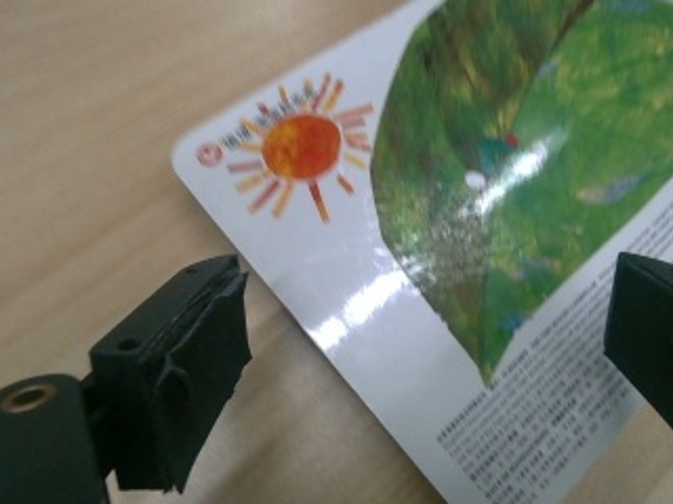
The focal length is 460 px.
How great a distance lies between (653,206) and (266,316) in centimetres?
10.8

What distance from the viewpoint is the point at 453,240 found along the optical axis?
4.51 inches

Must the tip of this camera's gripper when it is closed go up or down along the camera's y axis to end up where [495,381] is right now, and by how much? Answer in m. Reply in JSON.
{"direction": "down", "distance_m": 0.022}

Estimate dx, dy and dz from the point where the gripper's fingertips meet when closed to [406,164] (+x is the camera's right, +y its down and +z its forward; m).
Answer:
(0.000, -0.031, 0.012)

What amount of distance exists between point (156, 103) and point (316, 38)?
59 millimetres

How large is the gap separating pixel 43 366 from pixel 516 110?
142 millimetres

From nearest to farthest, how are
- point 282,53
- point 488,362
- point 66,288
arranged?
point 488,362, point 66,288, point 282,53

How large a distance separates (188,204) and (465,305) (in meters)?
0.08

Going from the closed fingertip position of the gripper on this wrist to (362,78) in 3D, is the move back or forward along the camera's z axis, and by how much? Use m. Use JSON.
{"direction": "forward", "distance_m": 0.025}

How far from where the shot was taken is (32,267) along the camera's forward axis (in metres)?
0.13

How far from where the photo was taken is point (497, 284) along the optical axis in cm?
11.0

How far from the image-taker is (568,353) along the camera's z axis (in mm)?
101

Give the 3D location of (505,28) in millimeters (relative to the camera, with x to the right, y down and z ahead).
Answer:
(54, -72, 142)

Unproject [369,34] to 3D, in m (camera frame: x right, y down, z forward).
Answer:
(0.011, -0.069, 0.144)

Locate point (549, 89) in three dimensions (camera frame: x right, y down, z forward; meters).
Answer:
(0.064, -0.049, 0.131)

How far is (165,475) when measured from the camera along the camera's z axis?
66 mm

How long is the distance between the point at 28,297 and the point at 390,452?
0.331 ft

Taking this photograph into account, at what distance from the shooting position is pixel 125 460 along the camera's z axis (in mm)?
65

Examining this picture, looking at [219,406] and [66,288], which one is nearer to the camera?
[219,406]

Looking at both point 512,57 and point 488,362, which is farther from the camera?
point 512,57

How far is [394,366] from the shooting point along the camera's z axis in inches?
4.09

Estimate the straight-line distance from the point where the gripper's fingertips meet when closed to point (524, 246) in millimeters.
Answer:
30

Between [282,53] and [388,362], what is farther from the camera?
[282,53]

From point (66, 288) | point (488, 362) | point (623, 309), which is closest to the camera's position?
point (623, 309)

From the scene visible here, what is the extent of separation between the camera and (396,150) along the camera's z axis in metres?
0.13

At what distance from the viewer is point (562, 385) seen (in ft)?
0.34

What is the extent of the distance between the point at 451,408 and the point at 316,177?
68mm
